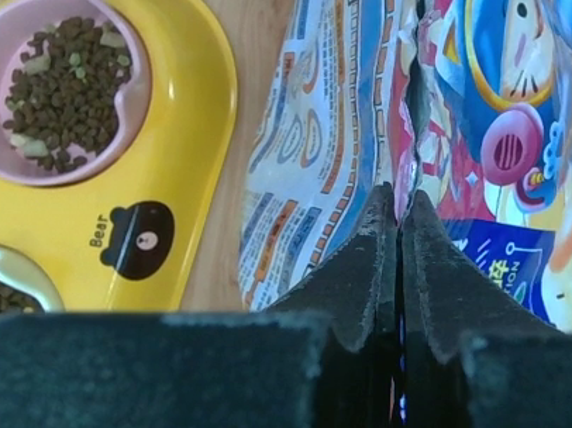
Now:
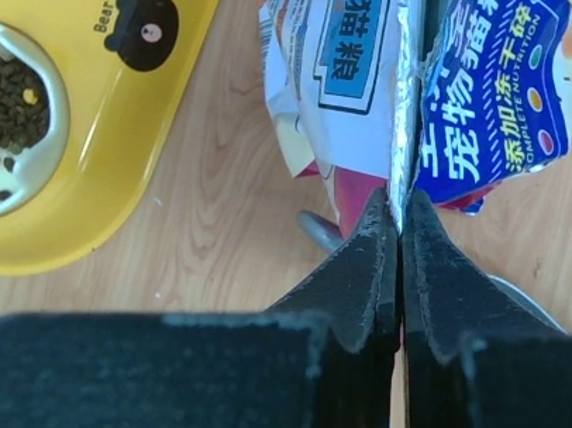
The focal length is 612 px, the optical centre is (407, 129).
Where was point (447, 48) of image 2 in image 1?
hidden
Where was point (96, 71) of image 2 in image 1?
[93, 285]
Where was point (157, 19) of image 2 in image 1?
[152, 226]
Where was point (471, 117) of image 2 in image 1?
hidden
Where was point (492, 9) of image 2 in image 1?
hidden
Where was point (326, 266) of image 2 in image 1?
on the gripper
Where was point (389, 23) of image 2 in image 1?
hidden
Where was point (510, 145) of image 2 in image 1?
hidden
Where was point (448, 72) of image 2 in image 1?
hidden
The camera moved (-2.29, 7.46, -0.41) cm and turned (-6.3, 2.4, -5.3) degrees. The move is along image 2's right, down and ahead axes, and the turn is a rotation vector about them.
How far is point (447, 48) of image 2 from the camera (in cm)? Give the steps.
In image 1: hidden, so can't triangulate
Depth ~ 20.2 cm
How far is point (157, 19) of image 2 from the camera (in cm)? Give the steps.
In image 1: (152, 226)
Lens distortion: small
Corrected for the turn = (152, 226) rotated by (6.3, -2.4, 5.3) degrees = (119, 134)
Shift in y = 134 - 19 = 115 px
Pixels from centre = 134 - 129 = 5 px
Depth = (focal length * move down - pixels from centre * move ahead) / shift = (612 * 7.46 - 5 * (-0.41)) / 115 = (4565.52 - (-2.05)) / 115 = 4567.57 / 115 = 39.7 cm
